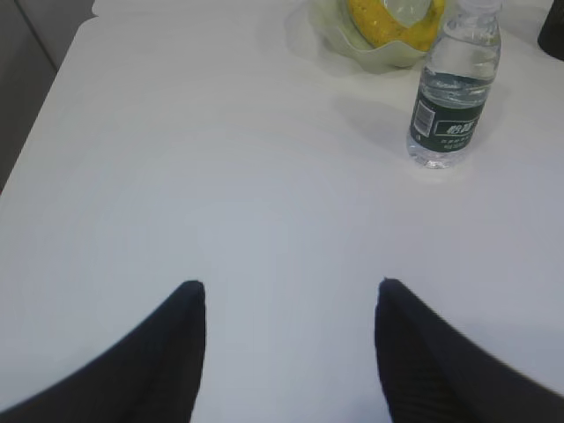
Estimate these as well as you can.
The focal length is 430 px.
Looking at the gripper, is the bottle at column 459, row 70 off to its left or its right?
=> Right.
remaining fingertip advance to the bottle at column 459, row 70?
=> 26.1 cm.
